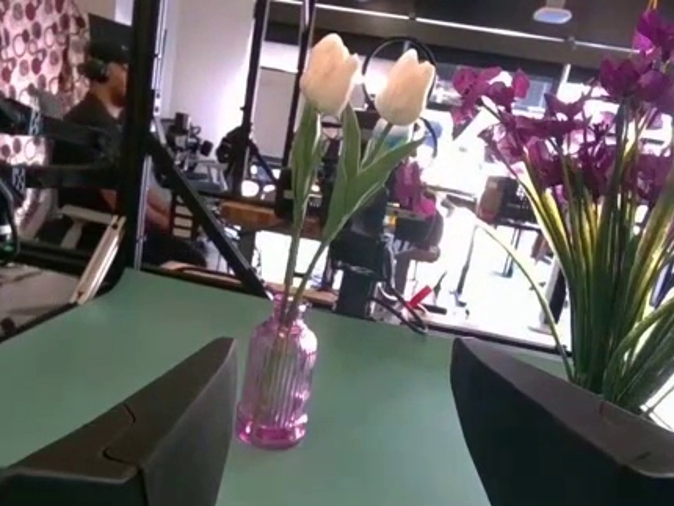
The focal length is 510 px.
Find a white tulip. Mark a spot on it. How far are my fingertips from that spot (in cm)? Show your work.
Where the fingertips would meet: at (359, 363), depth ≈ 10.9 cm
White tulip: at (400, 102), depth ≈ 34.5 cm
Ahead = object depth − fingertip depth = 34.5 − 10.9 = 23.6 cm
Right of the fingertips ≈ 5.1 cm
Down from the fingertips ≈ -13.7 cm
Distance = √(ahead² + right² + down²) = √(23.6² + 5.1² + (-13.7)²) = 27.8 cm
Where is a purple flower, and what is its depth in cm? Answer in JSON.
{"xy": [665, 39], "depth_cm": 23.0}
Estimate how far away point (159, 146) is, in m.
0.751
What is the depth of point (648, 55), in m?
0.240
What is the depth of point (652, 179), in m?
0.251
